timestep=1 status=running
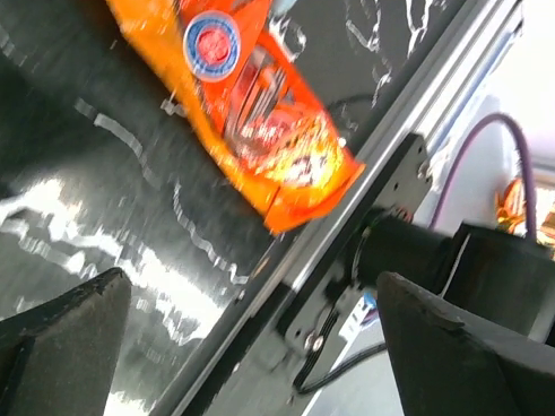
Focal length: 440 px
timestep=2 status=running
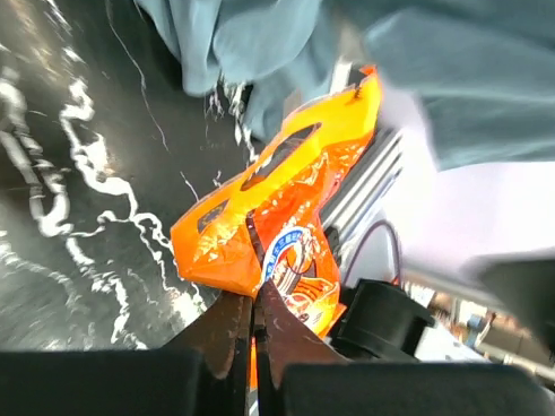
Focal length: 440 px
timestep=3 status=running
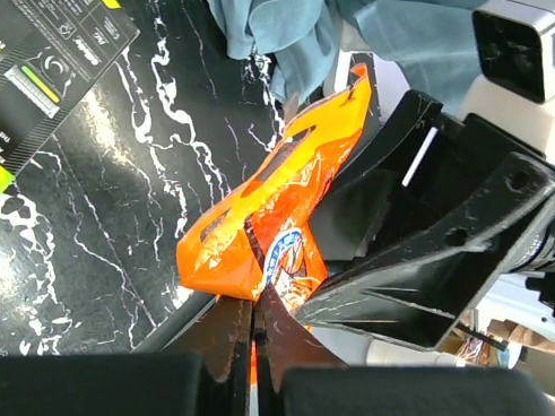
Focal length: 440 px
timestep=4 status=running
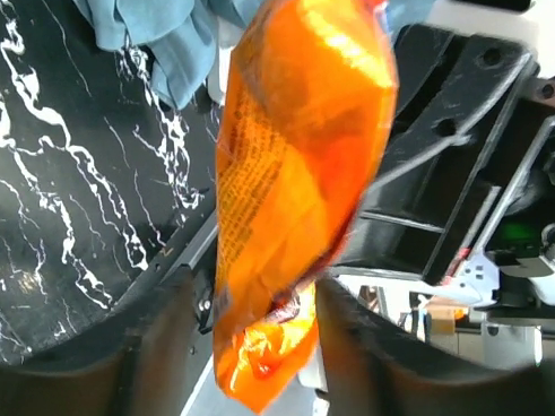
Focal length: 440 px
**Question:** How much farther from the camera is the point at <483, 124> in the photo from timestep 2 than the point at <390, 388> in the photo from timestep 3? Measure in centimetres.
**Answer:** 34.4

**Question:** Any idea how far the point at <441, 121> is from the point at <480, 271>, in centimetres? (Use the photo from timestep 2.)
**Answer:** 20.0

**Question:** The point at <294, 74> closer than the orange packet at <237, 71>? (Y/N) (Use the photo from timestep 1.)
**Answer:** N.

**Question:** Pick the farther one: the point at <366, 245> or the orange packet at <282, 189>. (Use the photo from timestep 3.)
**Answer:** point at <366, 245>

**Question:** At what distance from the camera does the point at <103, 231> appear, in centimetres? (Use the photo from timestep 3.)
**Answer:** 37.7

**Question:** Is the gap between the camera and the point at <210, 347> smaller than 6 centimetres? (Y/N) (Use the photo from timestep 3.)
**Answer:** N.

